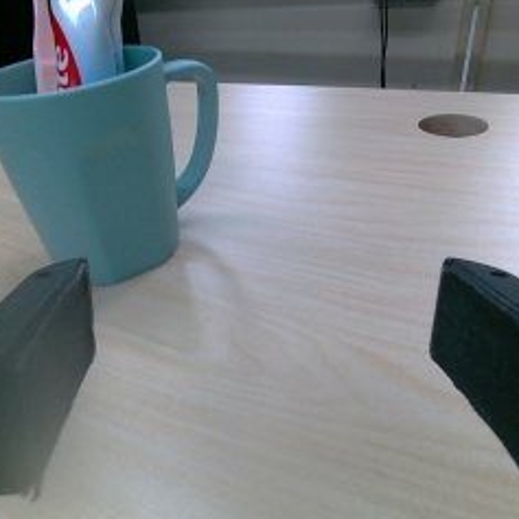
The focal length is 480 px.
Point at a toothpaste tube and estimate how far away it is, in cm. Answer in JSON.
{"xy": [77, 18], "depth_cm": 21.0}
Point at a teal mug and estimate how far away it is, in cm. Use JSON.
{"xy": [79, 139], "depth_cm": 19.4}
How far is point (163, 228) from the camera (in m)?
0.244
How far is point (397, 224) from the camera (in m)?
0.260
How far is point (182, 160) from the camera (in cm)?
36.4
